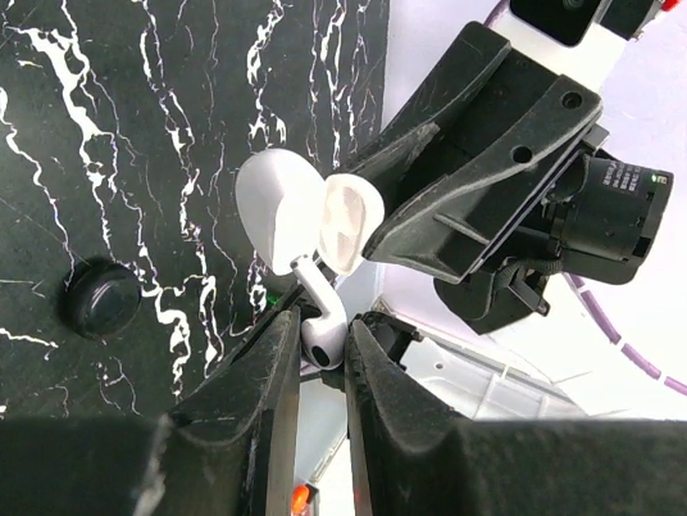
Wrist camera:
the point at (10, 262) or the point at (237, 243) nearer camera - The point at (10, 262)
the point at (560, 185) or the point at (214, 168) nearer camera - The point at (560, 185)
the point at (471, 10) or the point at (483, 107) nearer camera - The point at (483, 107)
